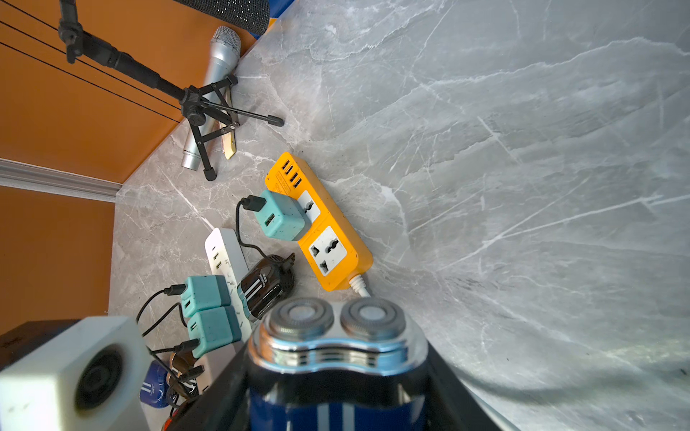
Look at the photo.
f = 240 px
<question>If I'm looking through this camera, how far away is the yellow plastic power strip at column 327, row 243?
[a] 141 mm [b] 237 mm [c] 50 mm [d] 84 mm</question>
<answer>[b] 237 mm</answer>
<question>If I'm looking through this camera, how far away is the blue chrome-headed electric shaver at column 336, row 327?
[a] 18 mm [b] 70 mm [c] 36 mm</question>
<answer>[b] 70 mm</answer>
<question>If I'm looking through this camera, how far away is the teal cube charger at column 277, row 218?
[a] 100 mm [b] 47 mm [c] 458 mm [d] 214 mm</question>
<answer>[d] 214 mm</answer>
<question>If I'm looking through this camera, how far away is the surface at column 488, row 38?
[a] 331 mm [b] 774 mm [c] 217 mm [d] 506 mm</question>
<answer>[c] 217 mm</answer>
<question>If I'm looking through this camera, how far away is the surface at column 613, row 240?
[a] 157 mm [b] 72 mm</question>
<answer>[a] 157 mm</answer>
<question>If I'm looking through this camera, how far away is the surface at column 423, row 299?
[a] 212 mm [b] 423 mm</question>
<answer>[a] 212 mm</answer>
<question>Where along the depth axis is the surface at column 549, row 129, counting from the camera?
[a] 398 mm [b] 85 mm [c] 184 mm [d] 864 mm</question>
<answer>[c] 184 mm</answer>
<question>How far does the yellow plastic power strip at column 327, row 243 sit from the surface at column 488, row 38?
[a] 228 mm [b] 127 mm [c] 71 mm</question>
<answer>[a] 228 mm</answer>
